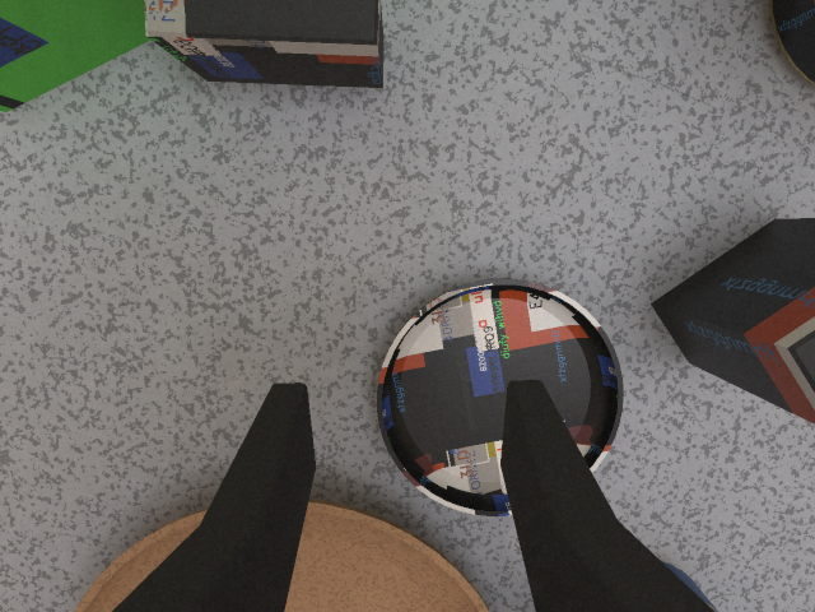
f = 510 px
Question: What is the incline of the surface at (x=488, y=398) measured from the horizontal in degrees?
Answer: around 0°

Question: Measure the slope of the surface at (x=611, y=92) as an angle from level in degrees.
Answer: around 0°

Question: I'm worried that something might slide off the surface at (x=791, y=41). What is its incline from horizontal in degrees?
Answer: around 90°

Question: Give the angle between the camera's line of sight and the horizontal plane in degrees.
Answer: around 81°

